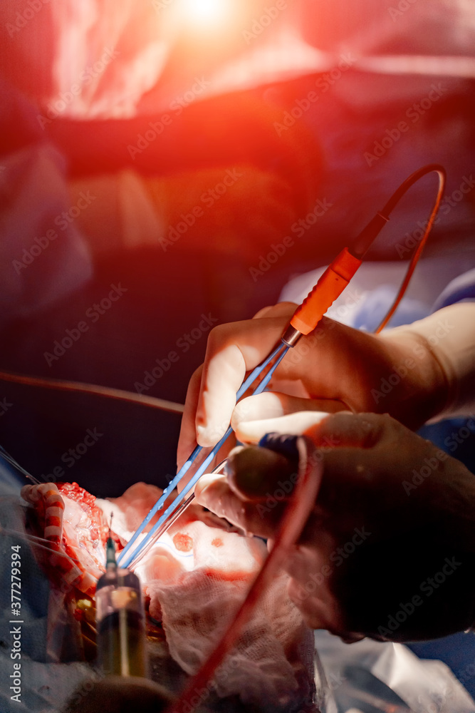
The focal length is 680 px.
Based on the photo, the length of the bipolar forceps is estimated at 23.0cm.
